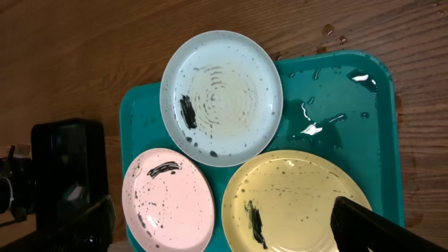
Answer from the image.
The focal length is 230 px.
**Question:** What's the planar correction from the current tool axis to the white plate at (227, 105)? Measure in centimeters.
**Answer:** right by 1 cm and down by 4 cm

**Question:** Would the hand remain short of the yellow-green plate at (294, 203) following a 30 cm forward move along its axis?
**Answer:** no

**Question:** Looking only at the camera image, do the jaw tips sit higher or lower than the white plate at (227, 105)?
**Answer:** lower

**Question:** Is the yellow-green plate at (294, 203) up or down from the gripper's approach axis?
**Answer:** down

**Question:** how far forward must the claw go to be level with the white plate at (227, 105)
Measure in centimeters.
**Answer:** about 24 cm

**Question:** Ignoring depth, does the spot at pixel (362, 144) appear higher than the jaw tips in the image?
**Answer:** yes

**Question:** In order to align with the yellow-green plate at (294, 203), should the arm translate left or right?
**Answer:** right

